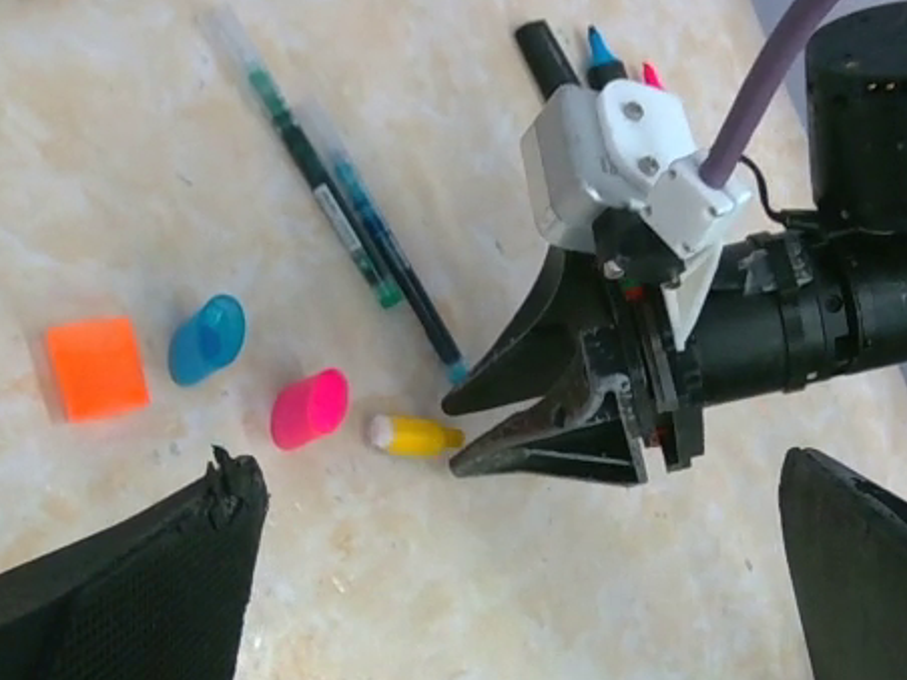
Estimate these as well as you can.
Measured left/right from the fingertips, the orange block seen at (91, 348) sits 0.143 meters left.
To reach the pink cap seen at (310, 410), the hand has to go left.
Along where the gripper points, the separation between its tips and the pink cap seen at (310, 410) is 0.105 meters.
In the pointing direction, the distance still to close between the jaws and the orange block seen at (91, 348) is 0.103 meters.
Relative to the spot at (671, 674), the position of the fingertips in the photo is higher.
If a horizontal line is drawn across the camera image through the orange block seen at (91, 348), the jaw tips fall below it.
